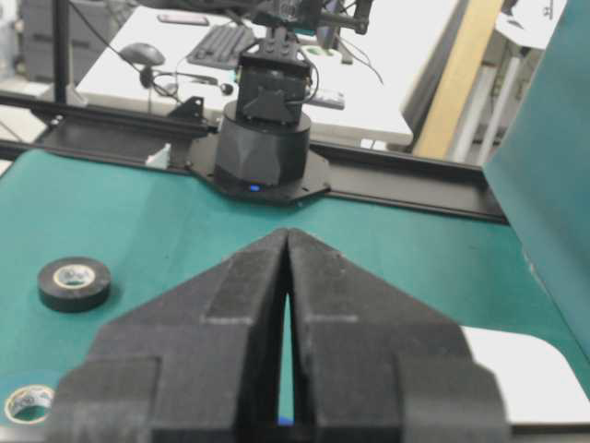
Query: Please determine whether the point at (354, 67) is closer to the camera than the point at (99, 224).
Result: No
Query: How far away from the viewer does the point at (195, 189) sit?
Result: Roughly 77 centimeters
Query: Need the closer of the point at (228, 145) and the point at (278, 258) to the camera.
Result: The point at (278, 258)
Query: how far away is the point at (421, 288) from the camera in this shot
Result: Roughly 68 centimeters
Query: Tell me how far it is between the point at (228, 145) and the point at (278, 258).
Result: Roughly 65 centimeters
Query: If you stretched a string from the point at (421, 288) straight to the point at (411, 358), how long would it be?
Result: Roughly 61 centimeters
